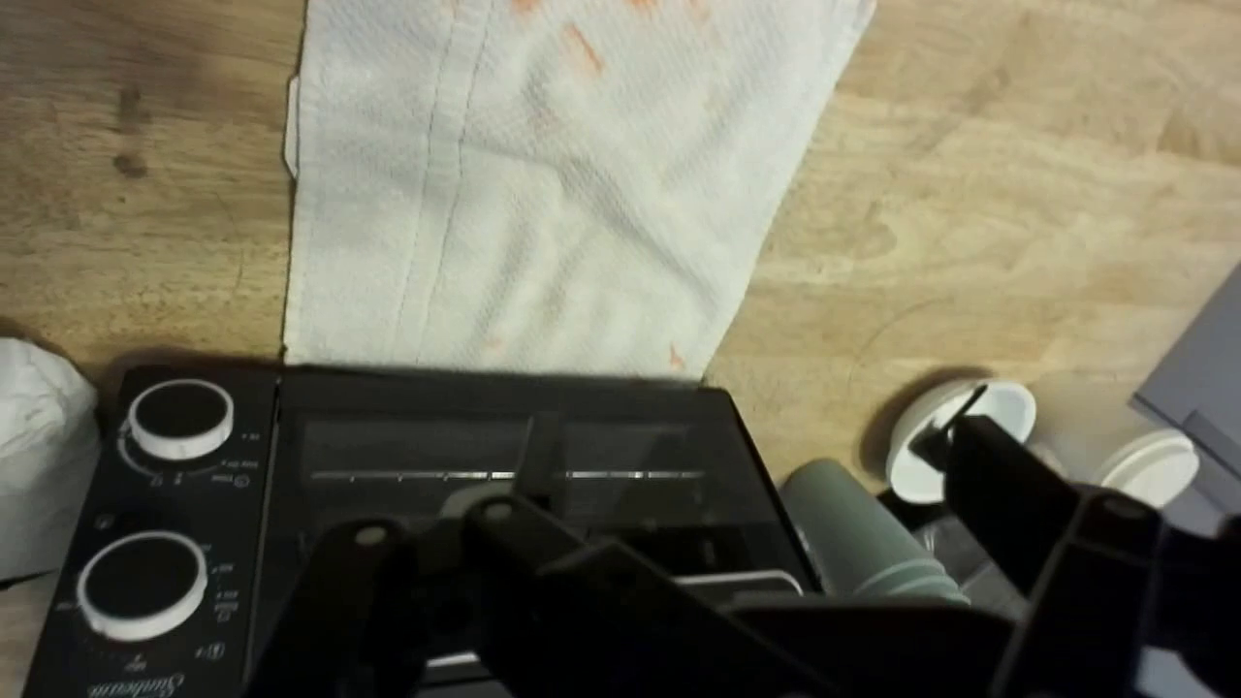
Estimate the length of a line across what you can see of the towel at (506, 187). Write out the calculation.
Real size ≈ 27.8 cm
Edges: (296, 186), (785, 189)
Size in pixels = sqrt((785 - 296)^2 + (189 - 186)^2) = 489 px
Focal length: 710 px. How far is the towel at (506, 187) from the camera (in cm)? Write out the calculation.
Distance from the camera = focal length * real size / size in pixels = 710 * 27.8 / 489 = 40.4 cm
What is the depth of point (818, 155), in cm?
43.5
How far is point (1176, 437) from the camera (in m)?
0.571
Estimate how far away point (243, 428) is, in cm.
36.2
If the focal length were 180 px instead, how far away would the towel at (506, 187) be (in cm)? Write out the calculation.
Distance from the camera = focal length * real size / size in pixels = 180 * 27.8 / 489 = 10.2 cm
